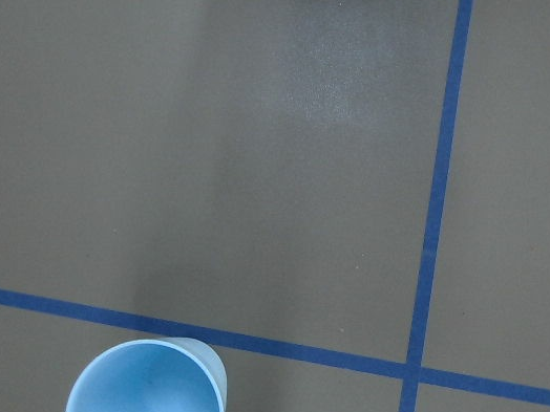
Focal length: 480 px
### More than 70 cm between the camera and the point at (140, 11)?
No

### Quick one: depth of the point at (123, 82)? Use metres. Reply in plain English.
Relative to the camera, the point at (123, 82) sits at a depth of 0.344 m.

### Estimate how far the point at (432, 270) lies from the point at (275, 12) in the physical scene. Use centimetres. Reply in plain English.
Measured in 3D, the distance from the point at (275, 12) to the point at (432, 270) is 21.2 cm.

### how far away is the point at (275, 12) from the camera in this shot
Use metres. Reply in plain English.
The camera sees the point at (275, 12) at a depth of 0.345 m.

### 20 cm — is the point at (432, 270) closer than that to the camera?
No

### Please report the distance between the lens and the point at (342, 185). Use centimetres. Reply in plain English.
Seen from the camera, the point at (342, 185) lies at a depth of 32.9 cm.

